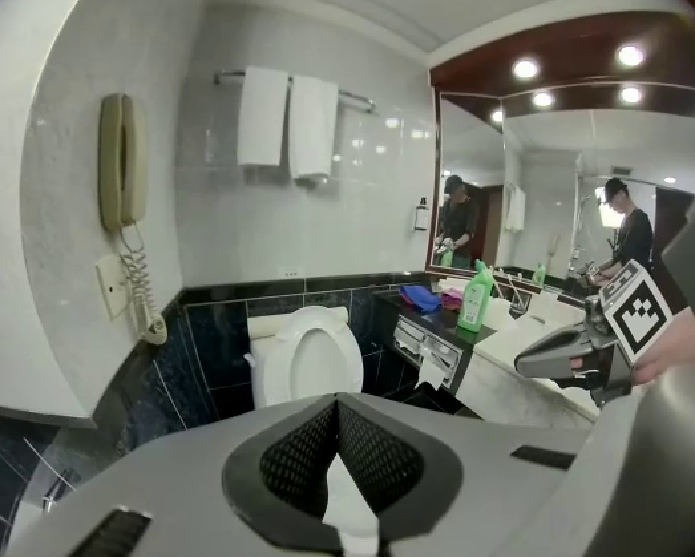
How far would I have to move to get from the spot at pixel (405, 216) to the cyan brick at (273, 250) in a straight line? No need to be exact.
not found

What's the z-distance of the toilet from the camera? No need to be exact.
632 millimeters

